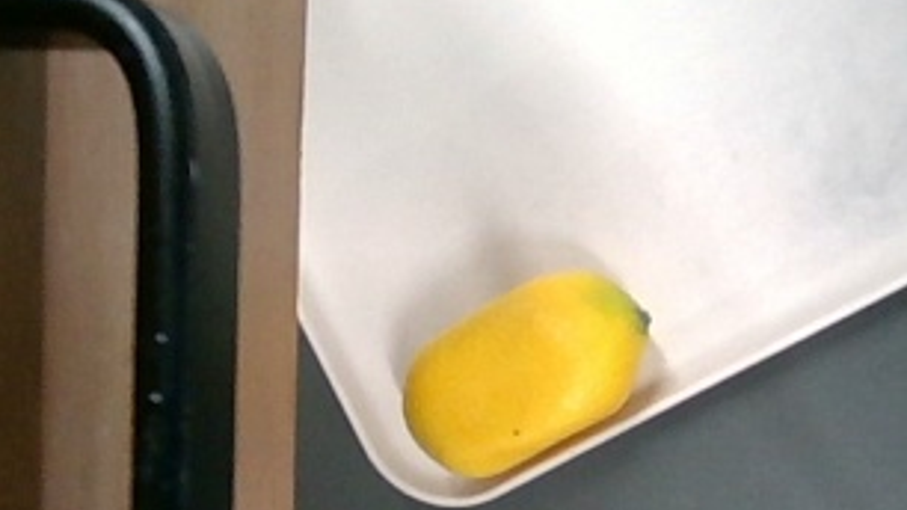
Prompt: I'd like to know the width of the small yellow fruit located at [523, 375]. Report lengths in cm.
Response: Approximately 4.9 centimeters.

Prompt: What would a ruler say the small yellow fruit located at [523, 375] is, lengthwise? Report lengths in cm.
Response: Approximately 8.0 centimeters.

Prompt: what is distance of the small yellow fruit located at [523, 375] to the camera
Report lengths in cm.
Response: Approximately 34.2 centimeters.

